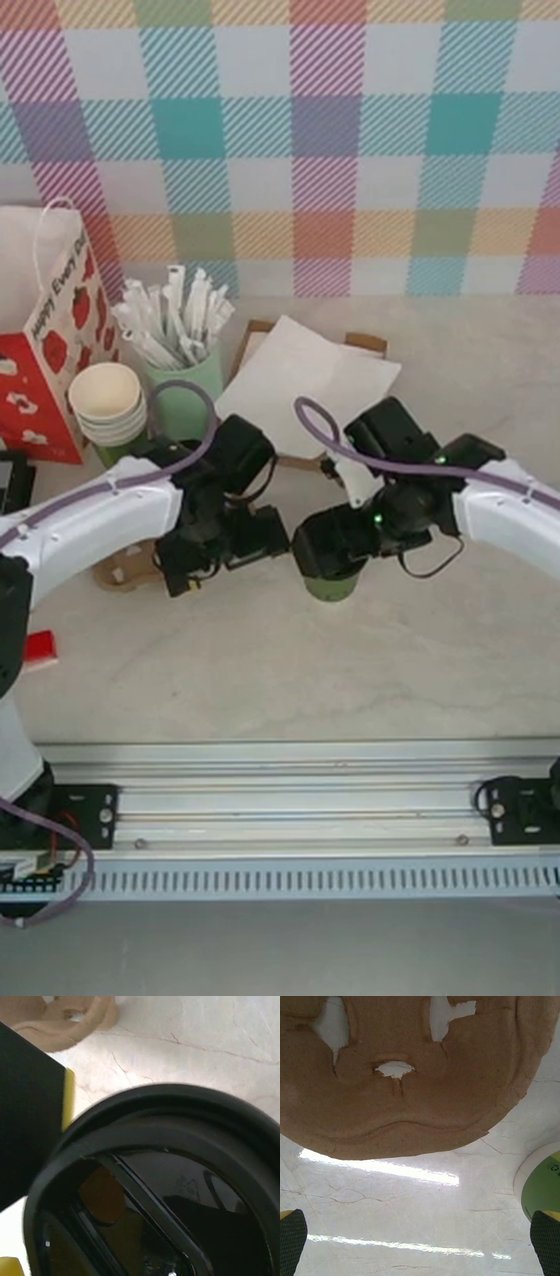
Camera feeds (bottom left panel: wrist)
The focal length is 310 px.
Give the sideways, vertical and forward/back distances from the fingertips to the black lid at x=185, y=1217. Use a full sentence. Seen from the gripper's frame, the fingertips reach the black lid at x=185, y=1217 by moving 0.001 m to the right, 0.029 m up and 0.011 m back.
